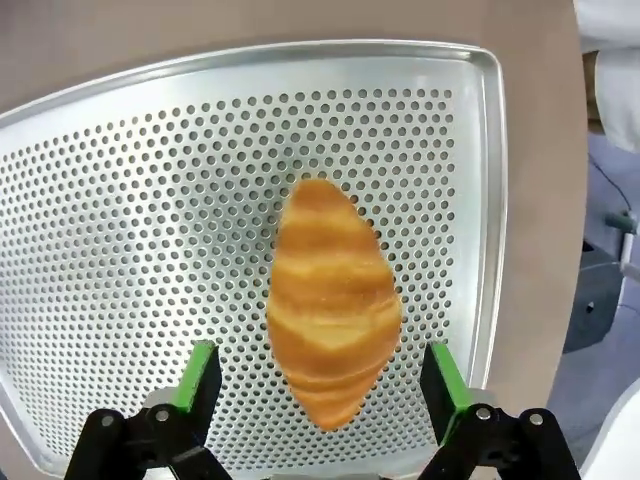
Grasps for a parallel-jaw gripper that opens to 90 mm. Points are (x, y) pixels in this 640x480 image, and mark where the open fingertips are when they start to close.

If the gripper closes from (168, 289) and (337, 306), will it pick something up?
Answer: No

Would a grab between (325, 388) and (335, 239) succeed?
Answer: No

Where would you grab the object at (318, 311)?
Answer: [[245, 311], [408, 328]]

